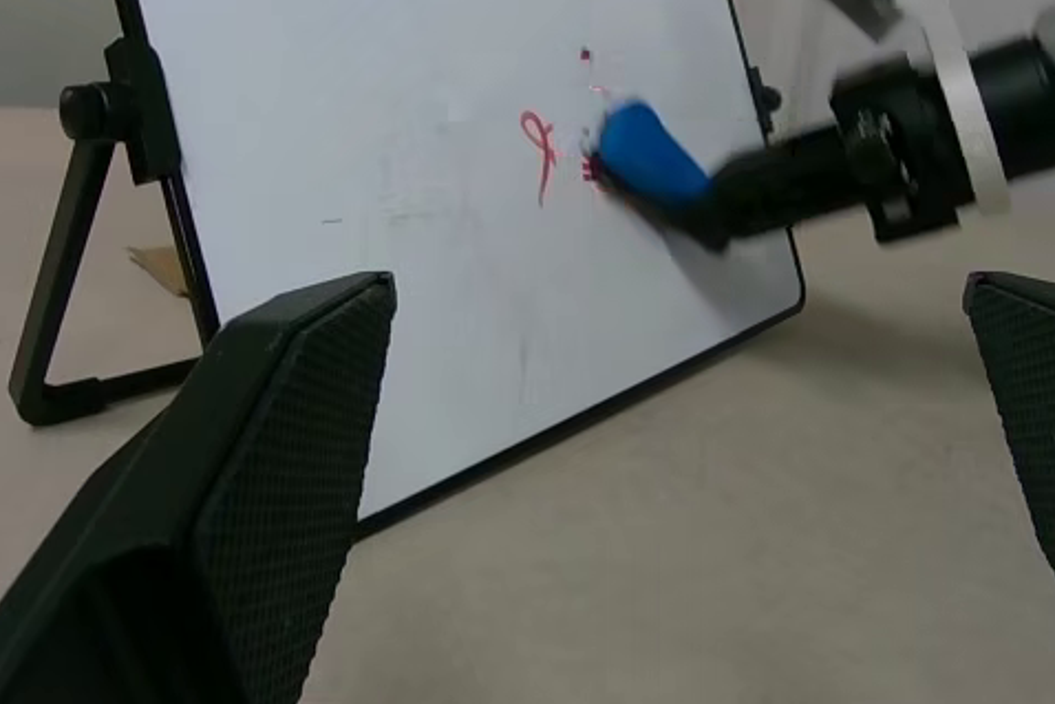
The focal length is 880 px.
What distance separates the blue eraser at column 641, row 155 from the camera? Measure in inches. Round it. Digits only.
13
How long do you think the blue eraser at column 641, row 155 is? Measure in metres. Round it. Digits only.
0.04
